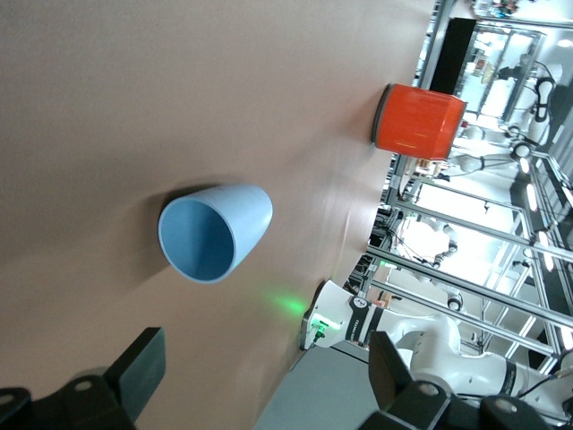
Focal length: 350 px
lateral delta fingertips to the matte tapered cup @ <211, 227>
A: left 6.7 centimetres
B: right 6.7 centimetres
A
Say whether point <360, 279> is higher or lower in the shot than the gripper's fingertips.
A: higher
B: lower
A
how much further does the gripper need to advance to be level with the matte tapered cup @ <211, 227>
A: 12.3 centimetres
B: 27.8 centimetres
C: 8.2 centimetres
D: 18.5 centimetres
D
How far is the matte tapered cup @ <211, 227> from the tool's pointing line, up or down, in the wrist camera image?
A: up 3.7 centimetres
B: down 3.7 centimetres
A
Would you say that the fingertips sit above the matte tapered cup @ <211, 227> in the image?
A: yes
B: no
B
